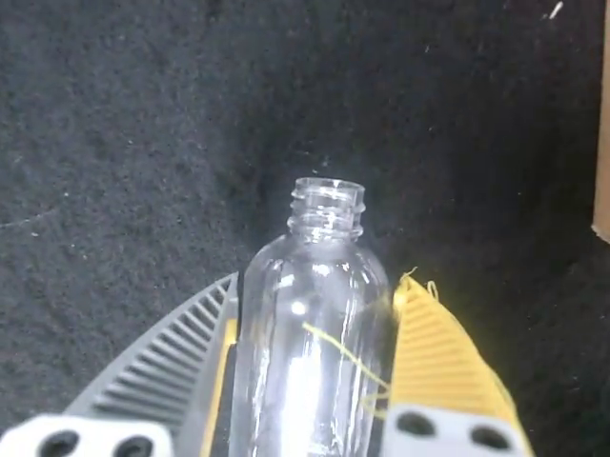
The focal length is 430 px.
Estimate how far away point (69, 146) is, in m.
0.133
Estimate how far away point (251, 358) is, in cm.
11.5
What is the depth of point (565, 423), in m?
0.180
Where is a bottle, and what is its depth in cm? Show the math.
Pixel: (299, 389)
Opposite edges: (241, 314), (392, 326)
Span in the image = sqrt((392 - 241)**2 + (326 - 314)**2) = 151 px
True span ~ 4.1 cm
Depth = focal length * true span / span in the image = 430 * 4.1 / 151 = 11.7 cm
